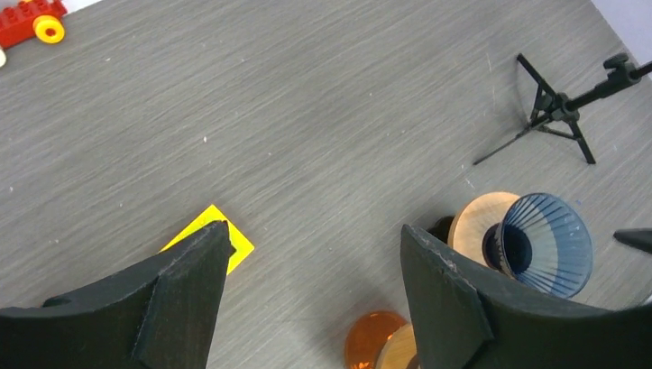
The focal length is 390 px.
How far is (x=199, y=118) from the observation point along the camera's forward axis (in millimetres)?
453

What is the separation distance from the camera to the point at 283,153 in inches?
18.38

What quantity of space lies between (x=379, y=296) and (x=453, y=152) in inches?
8.30

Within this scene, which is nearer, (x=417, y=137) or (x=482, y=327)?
(x=482, y=327)

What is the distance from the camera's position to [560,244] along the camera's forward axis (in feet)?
1.249

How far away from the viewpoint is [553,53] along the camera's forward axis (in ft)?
1.928

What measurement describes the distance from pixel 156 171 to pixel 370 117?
0.871 ft

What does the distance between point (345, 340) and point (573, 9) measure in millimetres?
611

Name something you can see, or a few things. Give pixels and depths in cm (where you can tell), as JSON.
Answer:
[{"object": "amber dripper", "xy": [370, 352]}, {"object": "toy brick car", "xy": [3, 29], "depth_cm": 40.2}, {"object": "small tripod", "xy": [560, 113], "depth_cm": 48.1}]

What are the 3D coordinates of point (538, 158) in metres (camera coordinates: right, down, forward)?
(0.296, -0.036, 0.544)

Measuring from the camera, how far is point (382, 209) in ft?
1.574

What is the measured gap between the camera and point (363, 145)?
0.491m

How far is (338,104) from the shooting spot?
49.5 cm

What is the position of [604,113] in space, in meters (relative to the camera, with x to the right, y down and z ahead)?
(0.419, -0.107, 0.586)

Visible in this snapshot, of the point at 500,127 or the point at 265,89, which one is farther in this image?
the point at 500,127

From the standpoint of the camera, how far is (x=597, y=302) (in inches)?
20.40

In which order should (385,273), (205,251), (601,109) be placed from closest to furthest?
(205,251)
(385,273)
(601,109)

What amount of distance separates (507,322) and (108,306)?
0.069 metres
